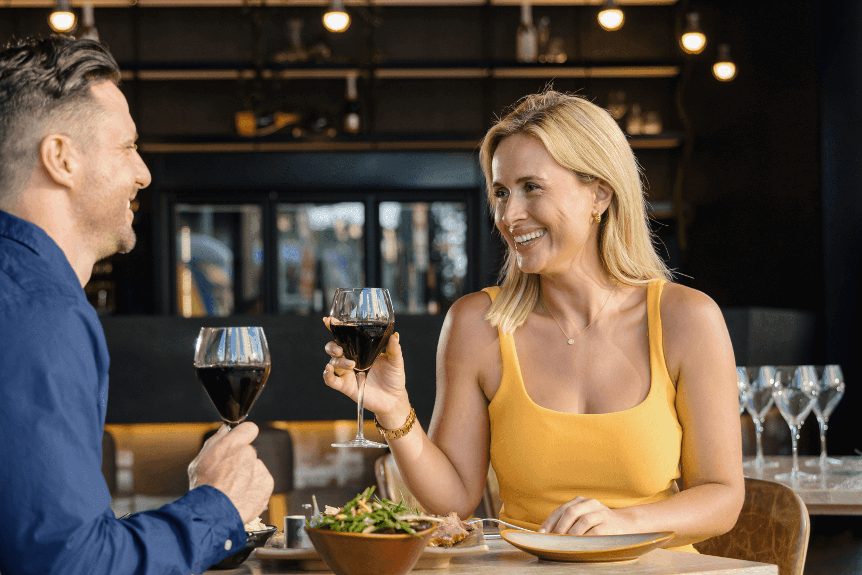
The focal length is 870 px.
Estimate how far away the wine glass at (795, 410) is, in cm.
234.8
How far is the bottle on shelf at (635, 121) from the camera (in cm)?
573.4
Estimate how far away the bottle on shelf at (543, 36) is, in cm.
576.6
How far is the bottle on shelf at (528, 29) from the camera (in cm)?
562.5
